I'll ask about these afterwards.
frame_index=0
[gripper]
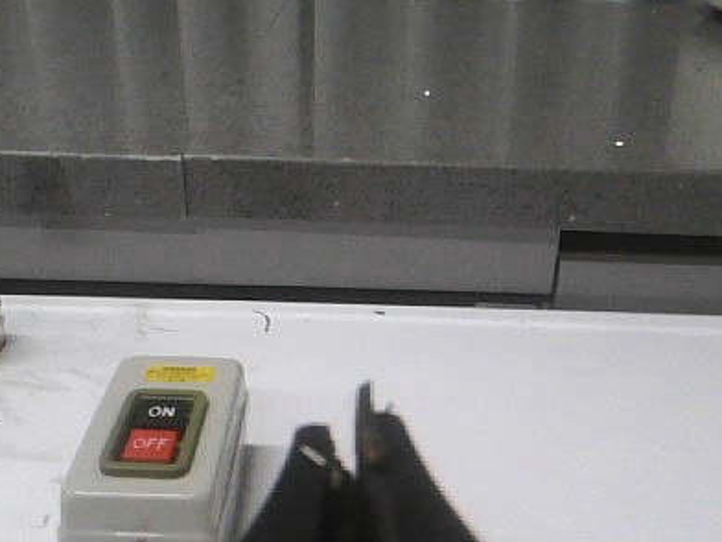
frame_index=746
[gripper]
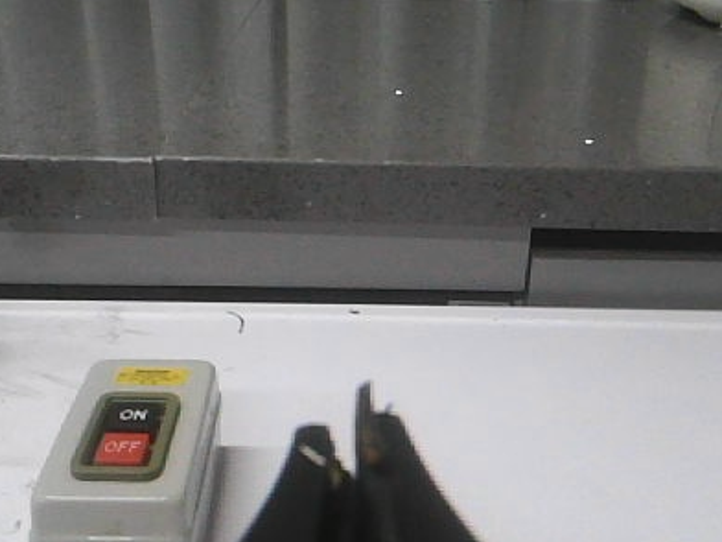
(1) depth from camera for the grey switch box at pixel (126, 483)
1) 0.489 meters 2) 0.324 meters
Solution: 2
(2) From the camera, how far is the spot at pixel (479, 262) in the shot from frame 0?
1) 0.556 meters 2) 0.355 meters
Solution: 1
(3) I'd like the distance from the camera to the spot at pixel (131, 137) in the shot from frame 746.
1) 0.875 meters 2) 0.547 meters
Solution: 2
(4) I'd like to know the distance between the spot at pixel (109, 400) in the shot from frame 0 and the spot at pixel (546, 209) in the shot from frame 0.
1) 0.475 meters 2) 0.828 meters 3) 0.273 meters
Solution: 3
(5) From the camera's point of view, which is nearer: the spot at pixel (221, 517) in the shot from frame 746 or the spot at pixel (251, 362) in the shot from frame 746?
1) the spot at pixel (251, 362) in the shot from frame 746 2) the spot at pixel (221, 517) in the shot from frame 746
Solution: 2
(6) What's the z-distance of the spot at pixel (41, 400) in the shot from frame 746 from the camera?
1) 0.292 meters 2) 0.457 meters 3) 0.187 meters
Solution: 2
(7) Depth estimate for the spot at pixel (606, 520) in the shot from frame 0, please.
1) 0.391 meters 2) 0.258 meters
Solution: 1
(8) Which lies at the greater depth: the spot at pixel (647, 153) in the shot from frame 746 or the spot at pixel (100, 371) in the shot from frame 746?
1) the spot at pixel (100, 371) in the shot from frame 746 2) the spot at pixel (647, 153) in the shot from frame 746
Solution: 2
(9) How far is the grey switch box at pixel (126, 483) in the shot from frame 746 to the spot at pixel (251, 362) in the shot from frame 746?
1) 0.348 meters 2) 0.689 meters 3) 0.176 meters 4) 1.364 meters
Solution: 3
